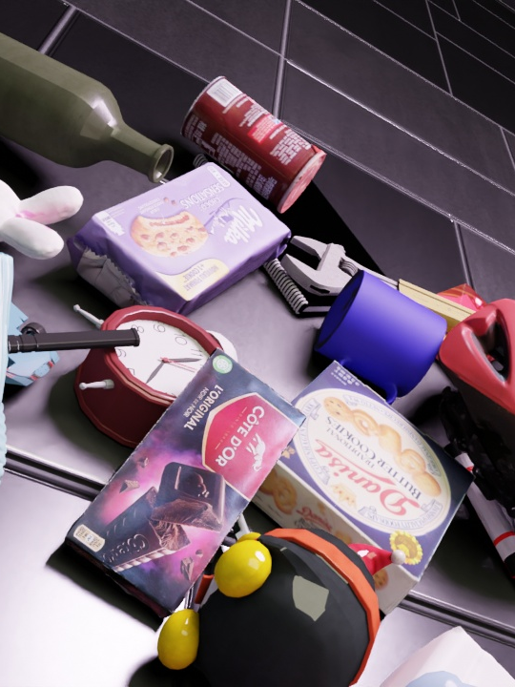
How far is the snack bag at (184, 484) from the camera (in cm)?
51.9
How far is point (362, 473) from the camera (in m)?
0.609
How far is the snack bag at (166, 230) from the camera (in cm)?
69.9
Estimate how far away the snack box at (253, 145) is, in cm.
83.3
